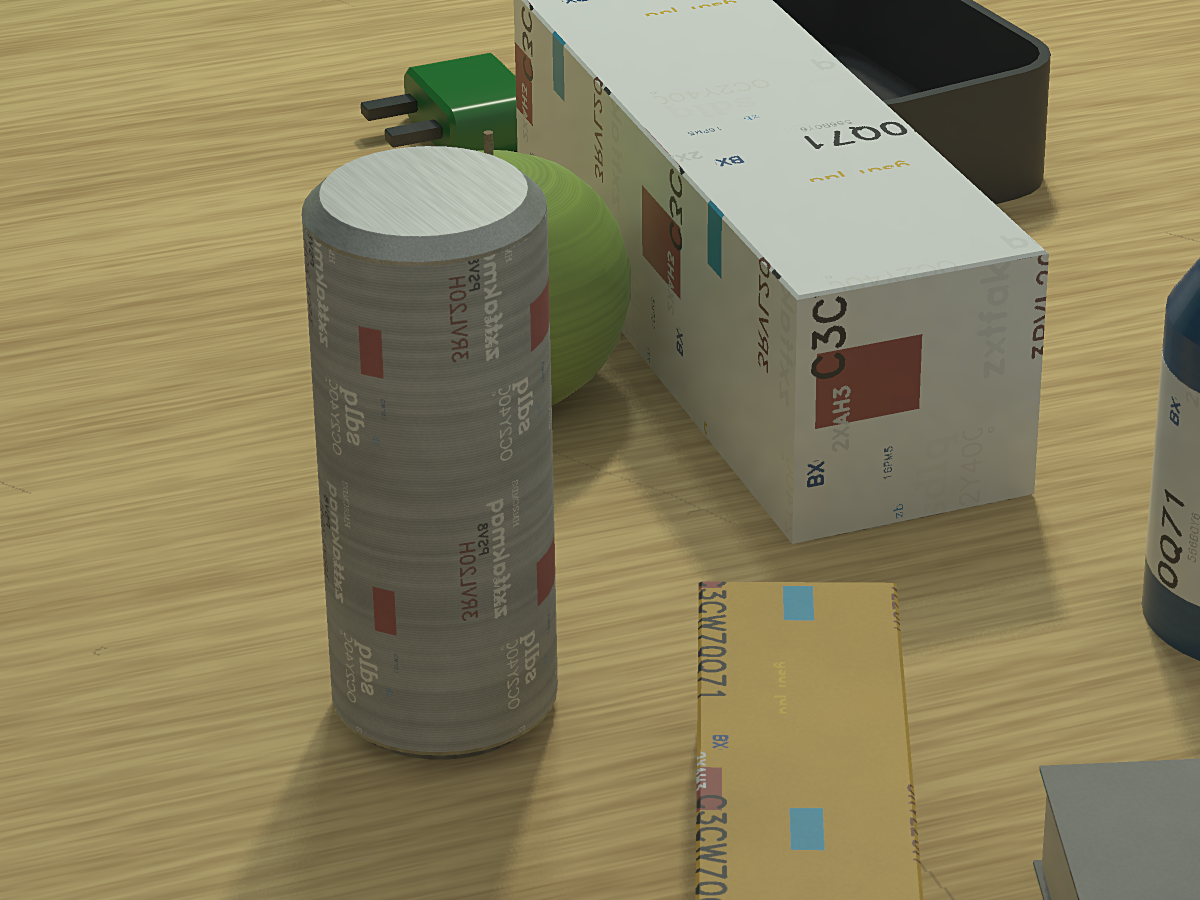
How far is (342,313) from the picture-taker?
716mm

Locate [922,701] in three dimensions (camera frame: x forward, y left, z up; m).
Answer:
(0.789, -0.076, -0.059)

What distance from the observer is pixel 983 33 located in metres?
1.045

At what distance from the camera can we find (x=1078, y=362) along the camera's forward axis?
36.72 inches

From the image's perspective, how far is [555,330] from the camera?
87.4cm

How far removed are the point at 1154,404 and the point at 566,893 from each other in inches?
10.47

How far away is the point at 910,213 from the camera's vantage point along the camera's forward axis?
85.4 centimetres

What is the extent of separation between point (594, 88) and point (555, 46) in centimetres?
3.2

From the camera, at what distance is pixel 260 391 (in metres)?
0.924

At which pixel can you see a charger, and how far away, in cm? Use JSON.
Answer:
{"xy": [453, 105], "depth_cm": 104.3}

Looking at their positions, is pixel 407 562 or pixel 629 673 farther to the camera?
pixel 629 673

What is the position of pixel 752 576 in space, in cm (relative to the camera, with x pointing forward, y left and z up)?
(83.8, -3.8, -3.2)

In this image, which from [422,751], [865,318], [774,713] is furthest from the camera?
[865,318]

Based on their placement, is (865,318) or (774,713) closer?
(774,713)

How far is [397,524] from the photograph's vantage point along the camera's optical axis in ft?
2.414

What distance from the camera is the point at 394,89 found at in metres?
1.101

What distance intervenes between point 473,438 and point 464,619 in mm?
46

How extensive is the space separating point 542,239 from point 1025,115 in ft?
1.070
